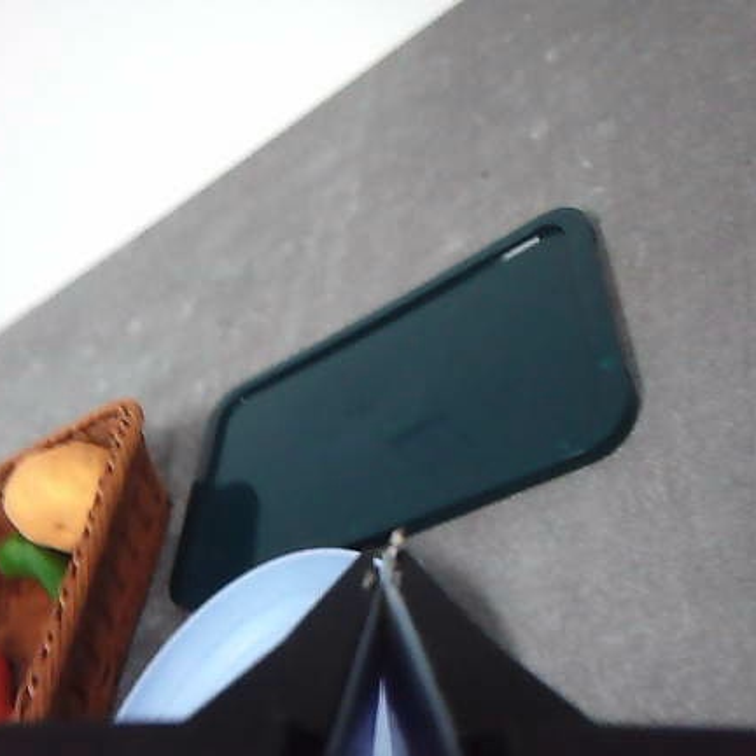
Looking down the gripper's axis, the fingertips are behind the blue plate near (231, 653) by 194 mm.
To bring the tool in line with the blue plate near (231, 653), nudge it left.
